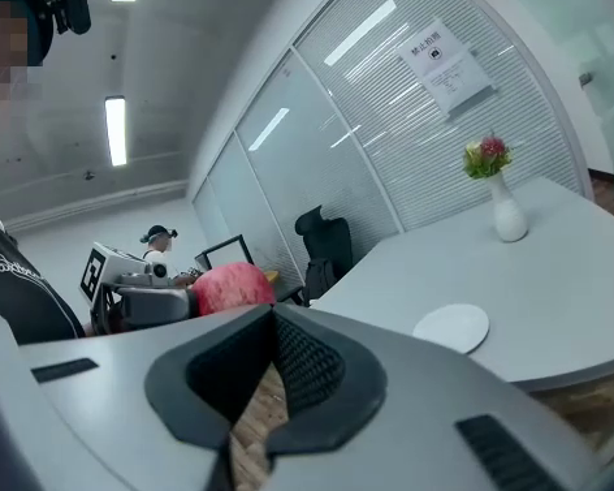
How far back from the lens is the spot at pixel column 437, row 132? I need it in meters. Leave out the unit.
0.892

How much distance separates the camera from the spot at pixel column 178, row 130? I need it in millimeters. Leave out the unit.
2788

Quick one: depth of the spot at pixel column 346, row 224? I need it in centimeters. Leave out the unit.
134.9

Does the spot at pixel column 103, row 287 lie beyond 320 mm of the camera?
No.

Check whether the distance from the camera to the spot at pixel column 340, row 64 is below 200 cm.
Yes.

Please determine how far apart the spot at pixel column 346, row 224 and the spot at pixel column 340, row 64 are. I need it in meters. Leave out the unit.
1.118

